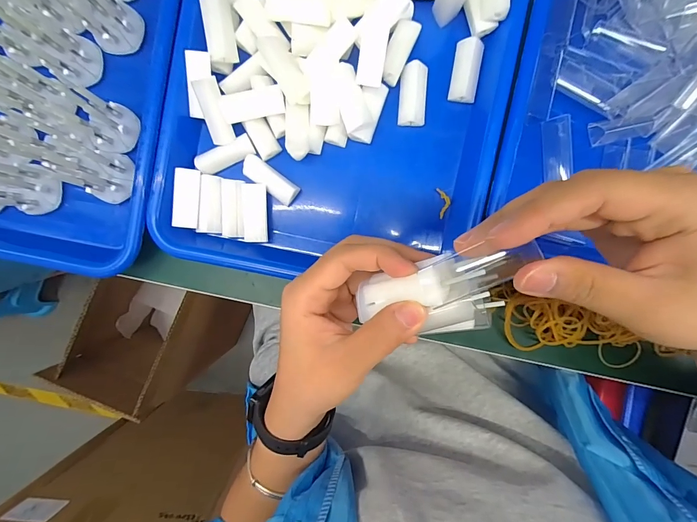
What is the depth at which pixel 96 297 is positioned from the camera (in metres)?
0.602

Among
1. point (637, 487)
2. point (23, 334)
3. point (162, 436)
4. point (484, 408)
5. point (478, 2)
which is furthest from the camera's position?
point (23, 334)

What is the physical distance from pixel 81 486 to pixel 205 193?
2.100ft

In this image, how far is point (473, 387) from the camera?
336mm

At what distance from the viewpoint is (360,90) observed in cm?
26.2

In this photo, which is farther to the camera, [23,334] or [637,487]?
[23,334]

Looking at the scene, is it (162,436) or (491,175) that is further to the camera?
(162,436)

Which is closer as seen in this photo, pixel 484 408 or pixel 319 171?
pixel 319 171

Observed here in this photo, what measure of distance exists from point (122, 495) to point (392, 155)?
0.706 m

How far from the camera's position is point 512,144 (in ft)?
0.869

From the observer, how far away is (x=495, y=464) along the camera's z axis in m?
0.262

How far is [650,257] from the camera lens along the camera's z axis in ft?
0.480

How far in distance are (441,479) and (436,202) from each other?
0.663 feet

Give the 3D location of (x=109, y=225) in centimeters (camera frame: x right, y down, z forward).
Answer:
(-19.6, -2.9, 28.8)

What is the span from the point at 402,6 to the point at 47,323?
4.302 feet

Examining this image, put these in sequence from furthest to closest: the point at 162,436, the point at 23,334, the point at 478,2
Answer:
the point at 23,334 → the point at 162,436 → the point at 478,2

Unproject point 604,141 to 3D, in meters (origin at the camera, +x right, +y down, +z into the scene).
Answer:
(0.206, -0.096, 0.282)

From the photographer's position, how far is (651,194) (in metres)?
0.131

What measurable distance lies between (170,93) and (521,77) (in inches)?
10.38

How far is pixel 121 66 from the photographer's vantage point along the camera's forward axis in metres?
0.282

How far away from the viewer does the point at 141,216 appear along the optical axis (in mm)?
265

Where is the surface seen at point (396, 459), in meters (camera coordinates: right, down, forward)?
(0.035, 0.147, 0.259)

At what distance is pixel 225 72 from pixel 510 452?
0.363 metres
